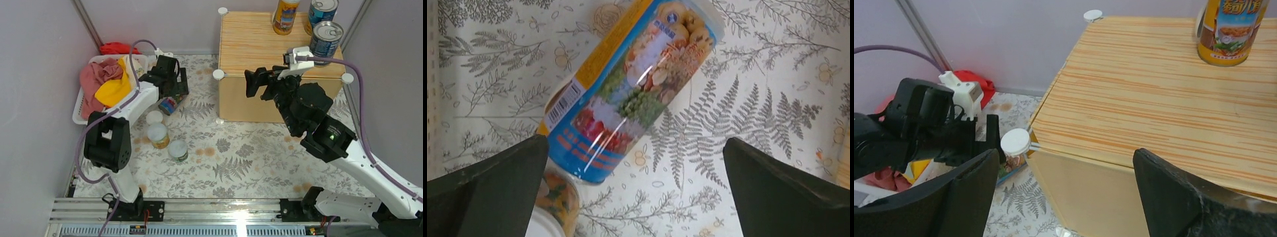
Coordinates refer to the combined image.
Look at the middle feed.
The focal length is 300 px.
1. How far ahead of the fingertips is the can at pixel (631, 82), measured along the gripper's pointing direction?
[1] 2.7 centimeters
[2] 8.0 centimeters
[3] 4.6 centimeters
3
